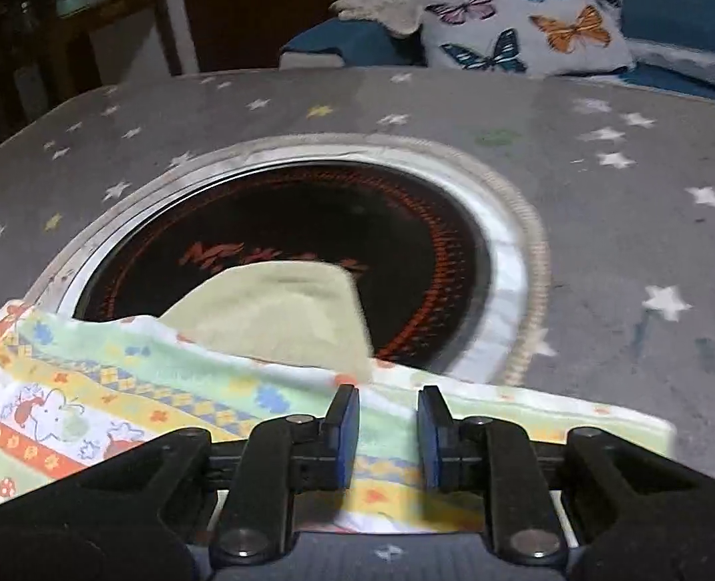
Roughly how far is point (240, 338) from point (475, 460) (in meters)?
0.139

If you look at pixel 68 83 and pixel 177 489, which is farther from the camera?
pixel 68 83

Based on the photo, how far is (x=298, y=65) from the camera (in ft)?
3.877

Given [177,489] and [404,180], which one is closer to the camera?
[177,489]

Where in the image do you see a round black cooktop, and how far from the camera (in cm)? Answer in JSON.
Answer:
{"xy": [288, 242], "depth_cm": 27.9}

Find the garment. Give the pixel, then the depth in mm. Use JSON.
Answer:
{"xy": [121, 403], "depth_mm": 169}

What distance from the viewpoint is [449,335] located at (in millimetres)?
211

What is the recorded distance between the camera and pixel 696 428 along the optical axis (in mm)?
148

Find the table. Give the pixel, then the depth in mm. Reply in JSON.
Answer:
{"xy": [688, 282], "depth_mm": 205}

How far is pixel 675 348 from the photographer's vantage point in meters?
0.178

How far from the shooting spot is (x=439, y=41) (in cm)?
128.2

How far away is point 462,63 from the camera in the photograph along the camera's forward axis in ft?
4.102

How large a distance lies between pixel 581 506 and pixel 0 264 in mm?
395

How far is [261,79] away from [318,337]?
0.433 m

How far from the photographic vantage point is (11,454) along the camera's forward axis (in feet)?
0.506

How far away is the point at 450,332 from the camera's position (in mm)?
211

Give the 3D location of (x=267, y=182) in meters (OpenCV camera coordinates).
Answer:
(-0.063, -0.075, 0.337)

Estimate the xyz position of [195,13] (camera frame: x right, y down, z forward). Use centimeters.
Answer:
(-83.1, -136.7, 210.0)

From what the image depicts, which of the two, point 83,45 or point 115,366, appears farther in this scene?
point 83,45

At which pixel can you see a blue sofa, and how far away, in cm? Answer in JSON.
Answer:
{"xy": [688, 9], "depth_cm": 117.7}

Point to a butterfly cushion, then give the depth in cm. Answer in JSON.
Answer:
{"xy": [521, 16], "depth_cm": 121.0}

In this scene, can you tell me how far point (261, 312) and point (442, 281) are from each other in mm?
87
